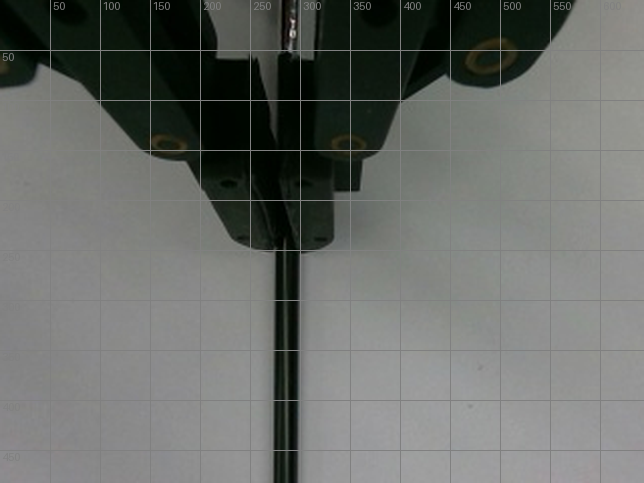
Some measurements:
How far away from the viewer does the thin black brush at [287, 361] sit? It's 10.8 centimeters away.
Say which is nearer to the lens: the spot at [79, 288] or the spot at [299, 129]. Looks like the spot at [299, 129].
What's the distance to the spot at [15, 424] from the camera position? 10.8 centimeters, roughly.
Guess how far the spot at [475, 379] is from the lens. 10.9 centimeters from the camera.
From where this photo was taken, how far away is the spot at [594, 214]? 11.0 centimeters.
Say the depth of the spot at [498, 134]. Estimated at 11.1 centimeters.
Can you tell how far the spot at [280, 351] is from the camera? The depth is 10.8 centimeters.
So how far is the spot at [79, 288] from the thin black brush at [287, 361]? Close to 5.5 centimeters.
